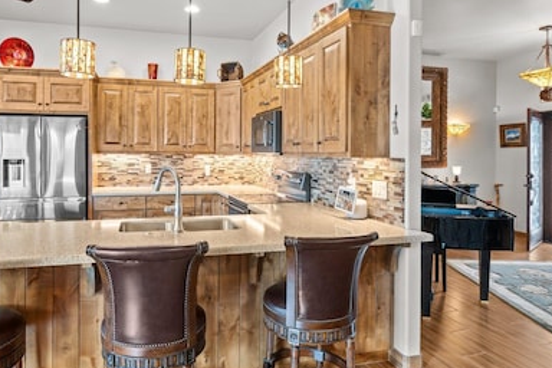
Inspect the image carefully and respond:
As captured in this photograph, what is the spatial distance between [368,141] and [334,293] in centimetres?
118

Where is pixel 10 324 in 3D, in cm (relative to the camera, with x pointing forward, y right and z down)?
(186, -123, 65)

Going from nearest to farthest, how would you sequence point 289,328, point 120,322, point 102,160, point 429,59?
point 120,322, point 289,328, point 102,160, point 429,59

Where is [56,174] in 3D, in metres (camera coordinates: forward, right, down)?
(4.44, -2.47, -0.11)

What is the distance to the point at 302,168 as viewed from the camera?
14.7 feet

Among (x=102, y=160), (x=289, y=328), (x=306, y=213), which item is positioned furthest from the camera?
(x=102, y=160)

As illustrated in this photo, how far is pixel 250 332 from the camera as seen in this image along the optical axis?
8.66 ft

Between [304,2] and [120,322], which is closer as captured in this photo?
[120,322]

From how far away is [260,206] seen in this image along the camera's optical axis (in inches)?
147

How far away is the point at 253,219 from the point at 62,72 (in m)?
1.58

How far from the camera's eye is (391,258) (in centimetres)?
286

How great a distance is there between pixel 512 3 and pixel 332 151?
338 cm

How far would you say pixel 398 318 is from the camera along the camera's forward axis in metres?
2.90

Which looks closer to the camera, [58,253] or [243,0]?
[58,253]

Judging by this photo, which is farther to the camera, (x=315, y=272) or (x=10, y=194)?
(x=10, y=194)

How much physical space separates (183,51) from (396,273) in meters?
2.01

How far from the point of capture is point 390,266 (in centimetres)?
288

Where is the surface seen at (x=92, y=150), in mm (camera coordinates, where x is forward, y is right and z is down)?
(4749, -2199, -409)

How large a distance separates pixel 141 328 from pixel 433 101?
603 cm

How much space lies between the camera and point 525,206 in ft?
24.6

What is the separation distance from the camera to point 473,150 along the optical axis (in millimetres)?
7727

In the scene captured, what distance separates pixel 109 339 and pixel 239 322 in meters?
0.93

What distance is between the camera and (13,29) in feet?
15.9
